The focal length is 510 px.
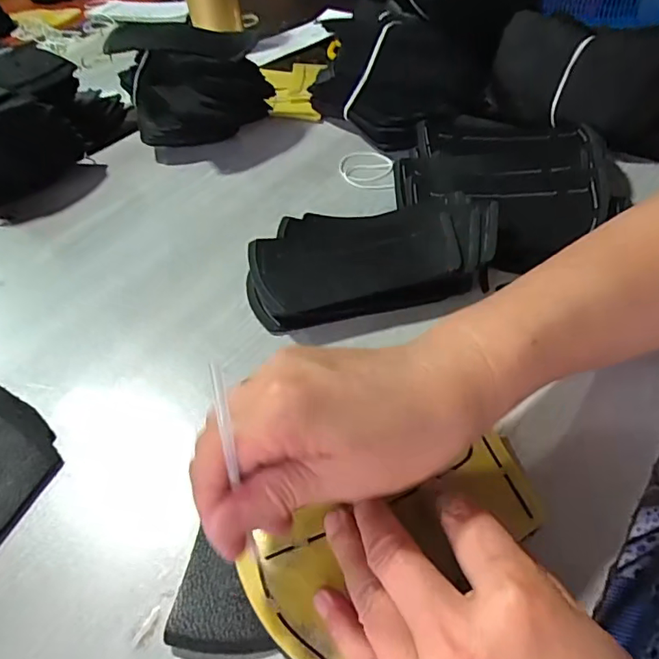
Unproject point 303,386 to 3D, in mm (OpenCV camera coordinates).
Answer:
(-10, 22, 194)

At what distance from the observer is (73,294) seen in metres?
0.395

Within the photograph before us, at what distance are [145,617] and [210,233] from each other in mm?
291

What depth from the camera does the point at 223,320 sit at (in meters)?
0.364

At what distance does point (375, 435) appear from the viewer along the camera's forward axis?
0.193 meters

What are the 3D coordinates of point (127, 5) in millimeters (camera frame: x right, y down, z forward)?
(-360, -579, 916)

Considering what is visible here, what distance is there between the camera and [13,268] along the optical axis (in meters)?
0.417

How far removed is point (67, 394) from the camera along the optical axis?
1.048ft

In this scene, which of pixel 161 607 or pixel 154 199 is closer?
pixel 161 607

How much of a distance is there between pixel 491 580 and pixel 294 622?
0.303 feet

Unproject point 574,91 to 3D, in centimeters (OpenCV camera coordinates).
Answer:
(21.3, -20.7, 44.5)

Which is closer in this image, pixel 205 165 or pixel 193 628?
pixel 193 628

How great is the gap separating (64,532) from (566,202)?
39.0cm

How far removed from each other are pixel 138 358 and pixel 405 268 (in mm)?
187

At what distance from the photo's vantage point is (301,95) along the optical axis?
0.597 m

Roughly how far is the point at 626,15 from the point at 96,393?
8.079 feet

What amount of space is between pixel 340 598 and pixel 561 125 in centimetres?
41.7

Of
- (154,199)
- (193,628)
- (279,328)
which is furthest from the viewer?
(154,199)

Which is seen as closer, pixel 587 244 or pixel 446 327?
pixel 446 327

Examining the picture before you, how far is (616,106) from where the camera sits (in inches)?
16.98

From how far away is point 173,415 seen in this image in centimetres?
30.4

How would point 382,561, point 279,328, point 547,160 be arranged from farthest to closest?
point 547,160 > point 279,328 > point 382,561

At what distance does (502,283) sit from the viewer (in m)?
0.368
